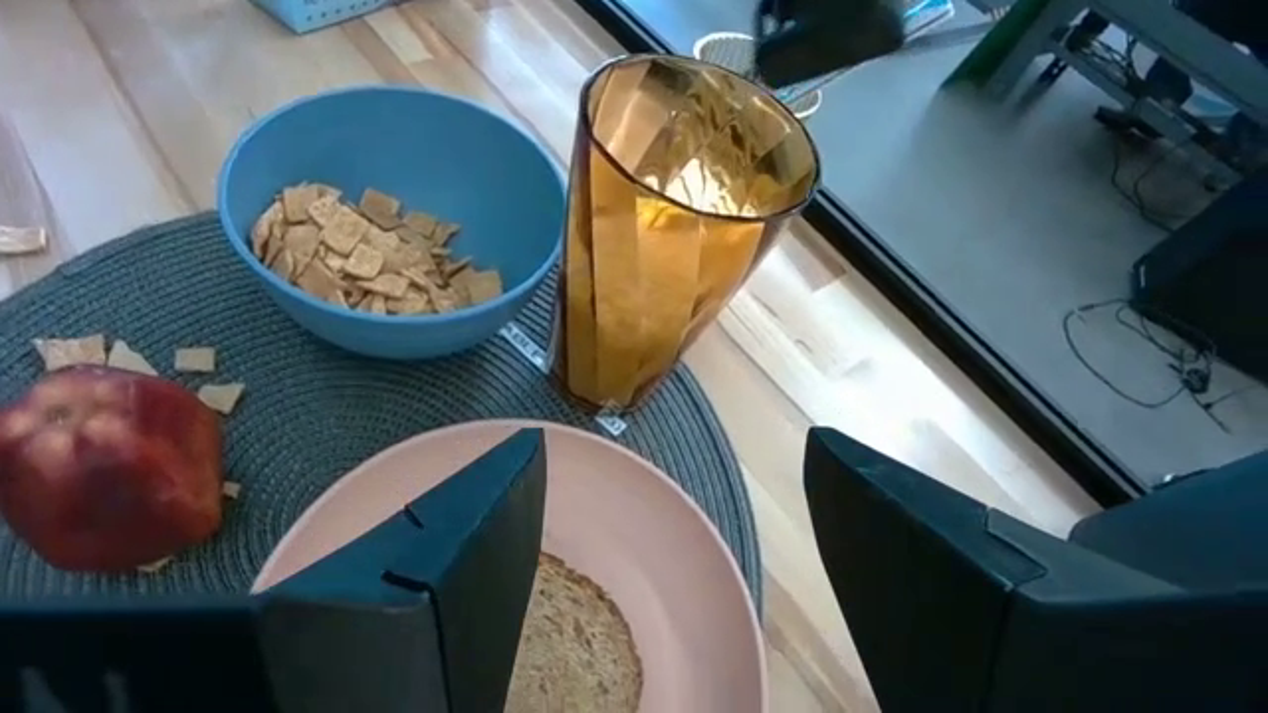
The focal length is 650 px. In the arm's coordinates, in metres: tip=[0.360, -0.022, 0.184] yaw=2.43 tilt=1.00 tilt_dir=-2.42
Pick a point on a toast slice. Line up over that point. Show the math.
Toast slice: at (575, 638)
Going straight down, the gripper lands at: (564, 668)
Gap right in the image ~ 0.004 m
Gap up in the image ~ 0.012 m
Image right, in the arm's axes = (cos(yaw), sin(yaw)) = (cos(2.43), sin(2.43)) = (-0.757, 0.653)
Image up, in the arm's axes = (-sin(yaw), cos(yaw)) = (-0.653, -0.757)
Move = gap right * image right + gap up * image up = 0.004 * (-0.757, 0.653) + 0.012 * (-0.653, -0.757) = (-0.011, -0.006) m
Goal = tip + move = (0.360, -0.022) + (-0.011, -0.006) = (0.349, -0.028) m
Length of the move = sqrt((-0.011)**2 + (-0.006)**2) = 0.013 m
Lined up before moving (within 0.02 m)? 0.013 < 0.02, so yes
